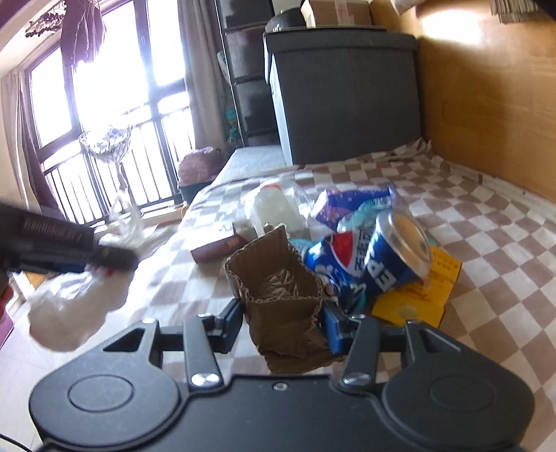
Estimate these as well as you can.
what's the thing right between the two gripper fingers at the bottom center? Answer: It's a crinkled brown wrapper or bag.
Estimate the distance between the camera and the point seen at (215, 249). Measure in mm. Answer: 319
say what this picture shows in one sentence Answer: A black gripper is positioned around a crinkled brown package, with a pile of colorful packs and containers behind it on a checkered surface.
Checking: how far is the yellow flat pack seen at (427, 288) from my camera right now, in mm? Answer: 172
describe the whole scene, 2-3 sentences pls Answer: A black two-sided gripper reaches in from the bottom toward a cluster of packages and containers on a checkered cloth. Behind them is a big dark grey box-like object, with a wood panel on the right. Bright windows with railings and curtains are on the left, and another dark device pokes in from the left edge.
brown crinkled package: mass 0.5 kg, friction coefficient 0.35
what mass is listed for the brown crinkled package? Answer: 0.5 kg
